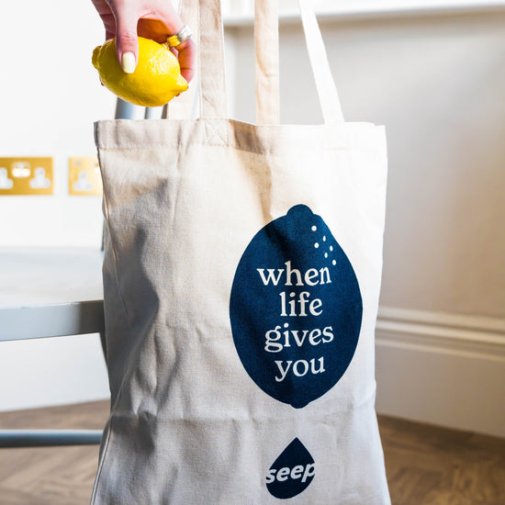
<question>Give me the range from the camera to the yellow wall plate at (84, 176). (in feet) Return JSON.</question>
<answer>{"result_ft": 6.8}</answer>
<question>The yellow lemon — depth in feet? Return JSON.</question>
<answer>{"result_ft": 3.2}</answer>
<question>In the real world, how long is the yellow lemon in feet? Return JSON.</question>
<answer>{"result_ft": 0.3}</answer>
<question>Width of the yellow lemon greater than 0.3 ft? Return JSON.</question>
<answer>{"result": false}</answer>
